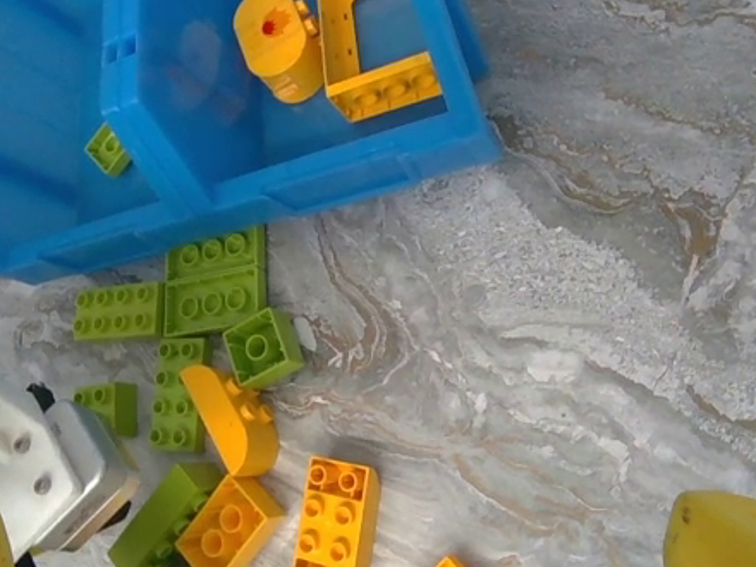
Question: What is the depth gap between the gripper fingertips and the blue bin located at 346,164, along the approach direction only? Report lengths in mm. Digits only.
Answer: 236

